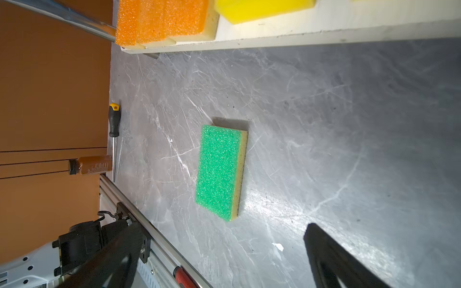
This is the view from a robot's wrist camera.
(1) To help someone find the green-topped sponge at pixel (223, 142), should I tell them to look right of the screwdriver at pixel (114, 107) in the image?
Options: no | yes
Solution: yes
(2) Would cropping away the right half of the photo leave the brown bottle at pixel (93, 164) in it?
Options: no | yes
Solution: yes
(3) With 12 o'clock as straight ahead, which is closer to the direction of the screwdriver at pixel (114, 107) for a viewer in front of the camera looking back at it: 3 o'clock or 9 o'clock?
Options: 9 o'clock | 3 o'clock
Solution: 3 o'clock
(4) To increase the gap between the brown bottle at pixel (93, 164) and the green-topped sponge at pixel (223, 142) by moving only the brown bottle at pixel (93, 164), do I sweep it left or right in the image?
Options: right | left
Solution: left
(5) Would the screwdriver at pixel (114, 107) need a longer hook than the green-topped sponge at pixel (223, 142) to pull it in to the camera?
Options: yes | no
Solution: yes
